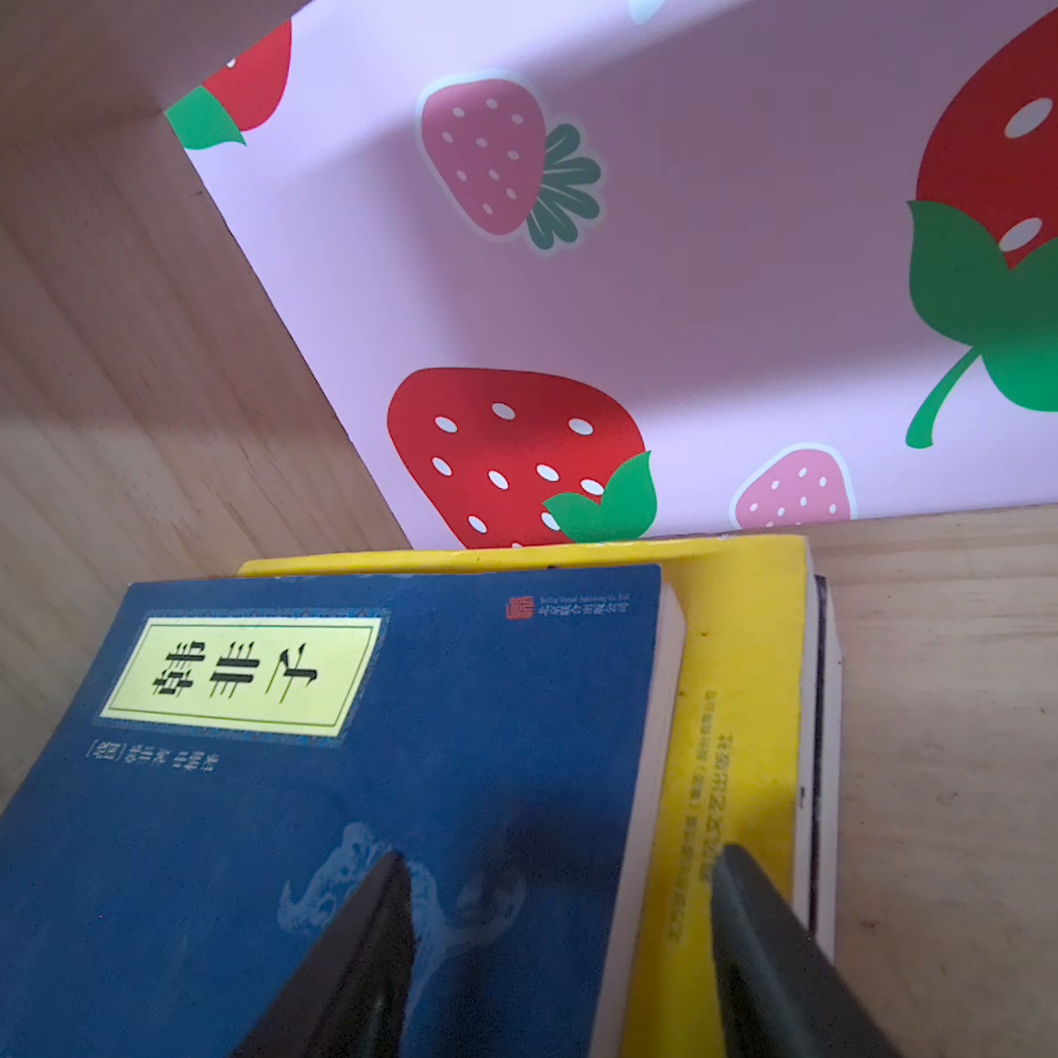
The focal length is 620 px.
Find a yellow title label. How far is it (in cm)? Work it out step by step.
Pixel: (220, 673)
Edge pixels: (241, 618), (241, 729)
Size in pixels = 729 − 618 = 111 px
Actual size ≈ 3.0 cm
Depth = focal length × actual size ÷ size in pixels = 620 × 3.0 ÷ 111 = 16.8 cm
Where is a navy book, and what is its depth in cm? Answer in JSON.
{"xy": [299, 726], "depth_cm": 14.5}
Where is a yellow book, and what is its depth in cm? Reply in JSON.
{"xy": [746, 589], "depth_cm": 14.4}
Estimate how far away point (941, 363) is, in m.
0.297
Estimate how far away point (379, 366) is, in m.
0.398
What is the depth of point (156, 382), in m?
0.219
